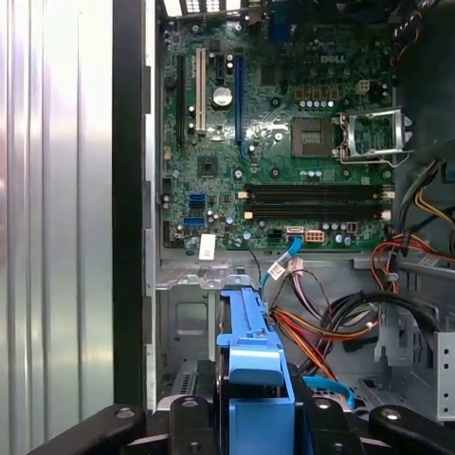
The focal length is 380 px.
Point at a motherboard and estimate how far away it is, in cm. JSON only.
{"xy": [256, 174], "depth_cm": 39.4}
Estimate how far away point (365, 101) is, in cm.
39.2
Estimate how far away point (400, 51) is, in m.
0.387
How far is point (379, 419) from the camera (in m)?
0.102
